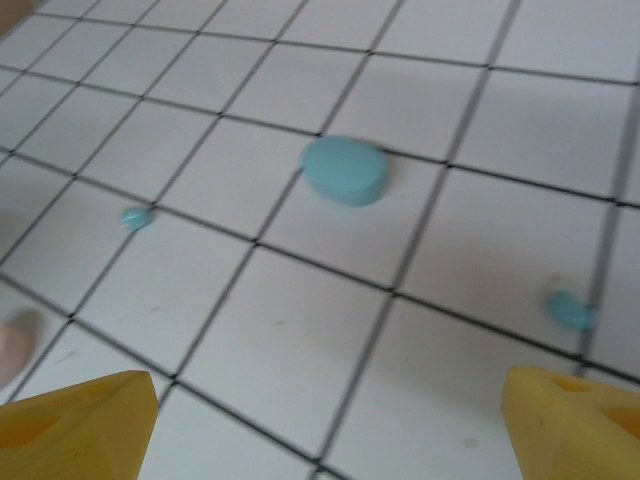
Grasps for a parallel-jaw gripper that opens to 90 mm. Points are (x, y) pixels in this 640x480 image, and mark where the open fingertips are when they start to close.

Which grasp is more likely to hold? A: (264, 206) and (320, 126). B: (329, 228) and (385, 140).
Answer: B

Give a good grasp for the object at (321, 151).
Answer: [[297, 157], [396, 206]]

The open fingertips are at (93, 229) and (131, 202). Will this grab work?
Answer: No

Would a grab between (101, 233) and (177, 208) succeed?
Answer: Yes

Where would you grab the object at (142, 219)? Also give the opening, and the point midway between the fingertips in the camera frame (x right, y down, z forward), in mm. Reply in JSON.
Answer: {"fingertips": [[135, 240], [142, 202]], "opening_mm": 35, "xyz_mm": [-139, -18, 302]}

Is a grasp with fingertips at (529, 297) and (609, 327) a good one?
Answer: No

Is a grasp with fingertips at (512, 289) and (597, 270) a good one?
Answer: No

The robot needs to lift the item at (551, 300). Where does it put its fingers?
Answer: [[535, 327], [600, 296]]

